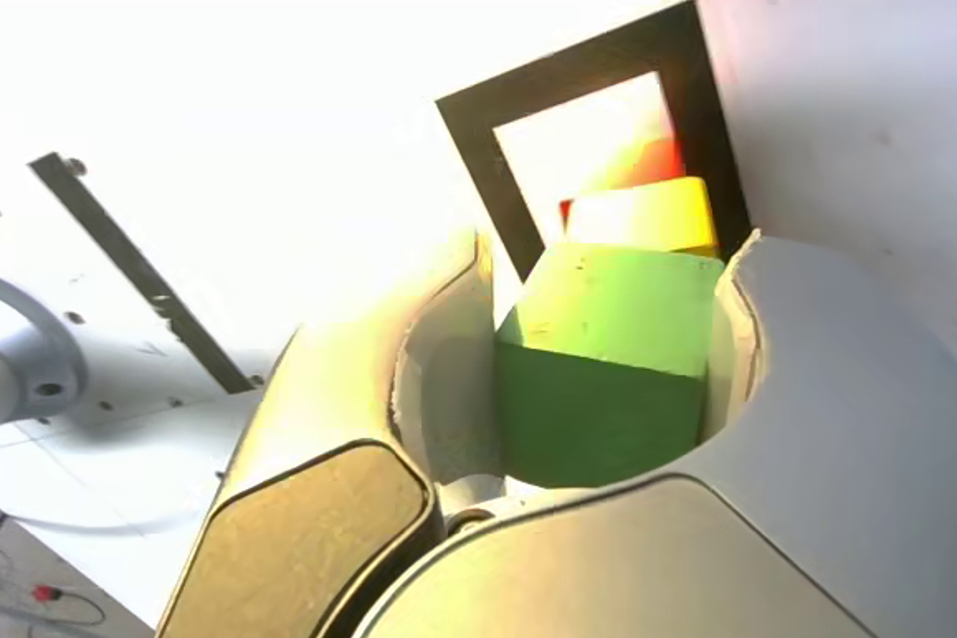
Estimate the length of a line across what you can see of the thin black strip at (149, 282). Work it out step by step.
True size ≈ 14.9 cm
Opposite edges: (42, 158), (243, 391)
Apparent size = √((243 − 42)² + (391 − 158)²) = 308 px
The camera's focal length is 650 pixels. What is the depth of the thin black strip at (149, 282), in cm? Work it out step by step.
Depth = focal length × true size ÷ apparent size = 650 × 14.9 ÷ 308 = 31.4 cm
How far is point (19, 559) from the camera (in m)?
2.28
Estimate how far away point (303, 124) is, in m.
0.26
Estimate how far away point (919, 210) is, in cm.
23.4
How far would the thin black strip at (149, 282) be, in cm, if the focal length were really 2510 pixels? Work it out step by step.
Depth = focal length × true size ÷ apparent size = 2510 × 14.9 ÷ 308 = 121.4 cm
